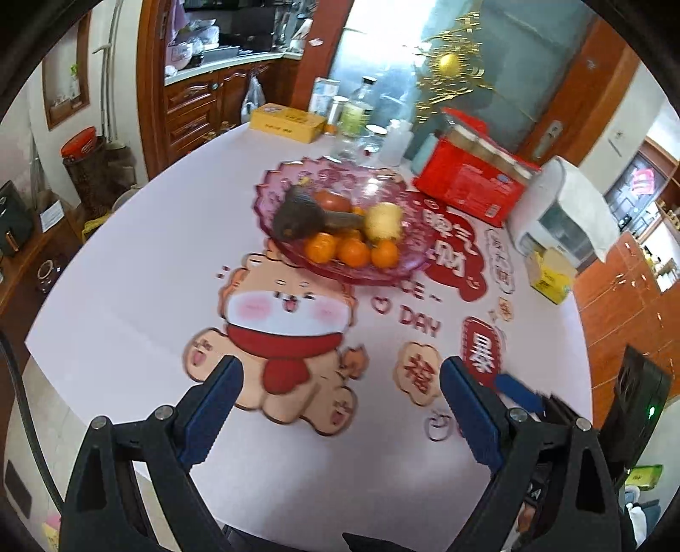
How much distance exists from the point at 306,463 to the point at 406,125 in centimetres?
69.4

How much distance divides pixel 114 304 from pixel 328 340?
0.982 feet

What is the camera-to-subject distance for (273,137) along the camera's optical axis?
0.562m

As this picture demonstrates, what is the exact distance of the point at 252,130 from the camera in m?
0.563

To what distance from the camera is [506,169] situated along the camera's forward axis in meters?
0.494

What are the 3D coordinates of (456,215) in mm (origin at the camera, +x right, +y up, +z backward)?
(294, 180, -587)

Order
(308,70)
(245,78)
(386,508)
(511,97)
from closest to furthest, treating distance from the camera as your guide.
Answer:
(386,508) < (511,97) < (308,70) < (245,78)

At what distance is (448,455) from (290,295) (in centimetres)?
30.7

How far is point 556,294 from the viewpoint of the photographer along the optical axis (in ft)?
1.681

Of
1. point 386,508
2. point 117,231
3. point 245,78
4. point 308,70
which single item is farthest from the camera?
point 245,78

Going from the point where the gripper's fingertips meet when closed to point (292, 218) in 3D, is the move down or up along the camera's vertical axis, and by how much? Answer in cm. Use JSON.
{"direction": "up", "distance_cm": 11.2}

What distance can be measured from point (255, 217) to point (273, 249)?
76 mm

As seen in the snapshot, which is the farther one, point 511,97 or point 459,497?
point 511,97

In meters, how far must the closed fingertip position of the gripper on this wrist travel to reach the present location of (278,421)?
0.176

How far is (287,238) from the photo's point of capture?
282 millimetres

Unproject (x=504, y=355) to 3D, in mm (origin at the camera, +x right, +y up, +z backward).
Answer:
(299, -120, -390)

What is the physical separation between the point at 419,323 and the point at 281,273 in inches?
8.40

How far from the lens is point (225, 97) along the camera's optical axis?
1236mm

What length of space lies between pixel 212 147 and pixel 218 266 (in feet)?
1.148

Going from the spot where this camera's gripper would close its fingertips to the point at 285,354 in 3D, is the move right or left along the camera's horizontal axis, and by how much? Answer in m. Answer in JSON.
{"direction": "left", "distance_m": 0.062}

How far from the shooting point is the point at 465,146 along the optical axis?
1.541 ft

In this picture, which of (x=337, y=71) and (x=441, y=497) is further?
(x=337, y=71)

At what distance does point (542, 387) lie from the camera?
0.376 m

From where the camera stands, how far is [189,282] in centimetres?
30.9

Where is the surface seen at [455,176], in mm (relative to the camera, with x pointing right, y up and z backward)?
(273, 262, -525)

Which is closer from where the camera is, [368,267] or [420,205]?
[368,267]

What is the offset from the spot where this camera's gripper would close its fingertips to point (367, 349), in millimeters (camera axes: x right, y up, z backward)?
(38, -45, -199)
